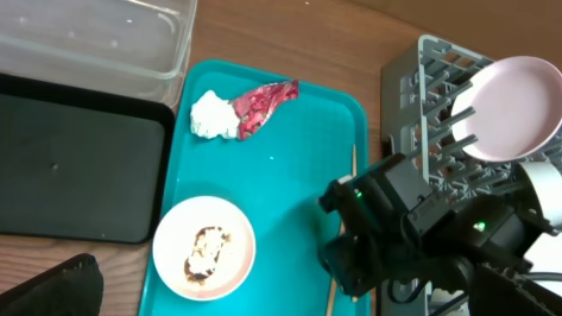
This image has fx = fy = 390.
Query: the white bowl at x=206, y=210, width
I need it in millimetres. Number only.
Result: 123
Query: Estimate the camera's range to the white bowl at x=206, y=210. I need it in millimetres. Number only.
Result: 488
